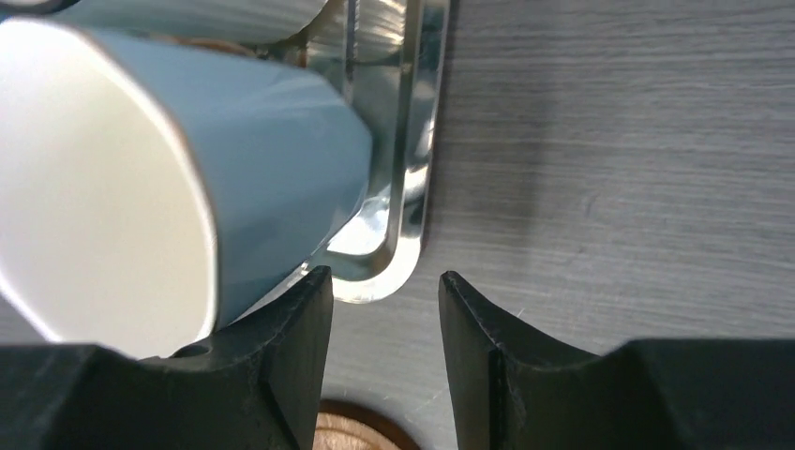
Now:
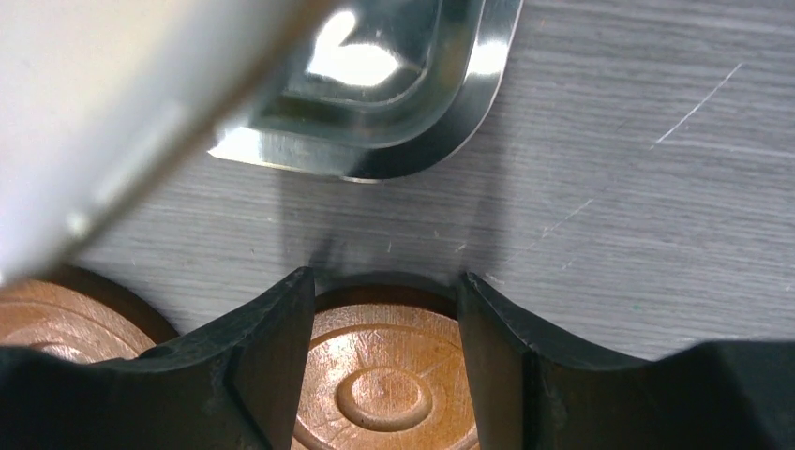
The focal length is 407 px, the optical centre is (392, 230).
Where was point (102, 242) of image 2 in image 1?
hidden
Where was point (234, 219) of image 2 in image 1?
hidden
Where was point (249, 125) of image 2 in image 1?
hidden
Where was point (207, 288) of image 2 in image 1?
hidden
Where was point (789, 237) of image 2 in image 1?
hidden
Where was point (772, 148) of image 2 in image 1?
hidden
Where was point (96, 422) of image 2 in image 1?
on the gripper
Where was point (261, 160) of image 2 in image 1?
hidden
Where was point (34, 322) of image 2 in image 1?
hidden
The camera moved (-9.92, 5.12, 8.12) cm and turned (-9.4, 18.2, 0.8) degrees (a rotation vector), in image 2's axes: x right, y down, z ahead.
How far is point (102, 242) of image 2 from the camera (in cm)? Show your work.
Same point in image 1: hidden, so can't triangulate
Depth by eye ≈ 15.0 cm
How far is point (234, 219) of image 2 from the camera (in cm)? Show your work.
Same point in image 1: hidden, so can't triangulate
Depth by eye ≈ 14.3 cm
